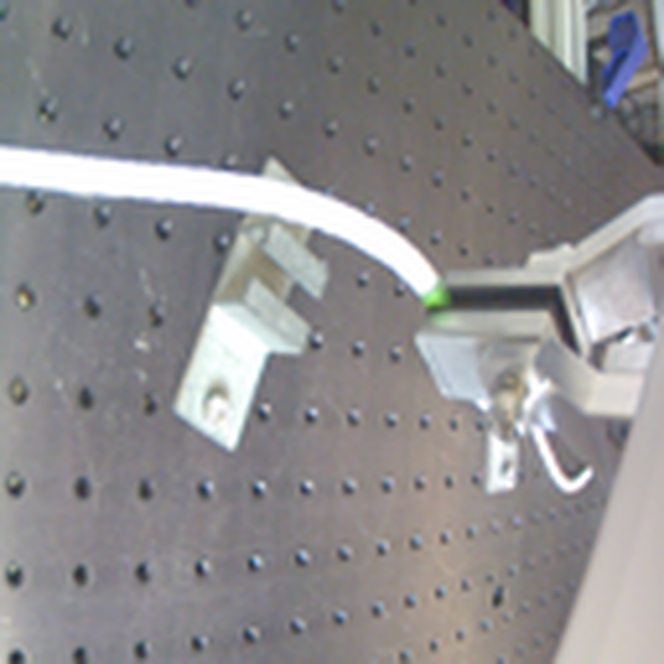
### Depth to the fixture at (246,329), please. I need it in meters. Leave out the unit.
0.218

### What is the distance between the camera and point (407,303)? I need it in meters. Leave out the unit.
0.281

### Which sits in front relative to the camera, point (293,521) or point (500,479)?
point (293,521)

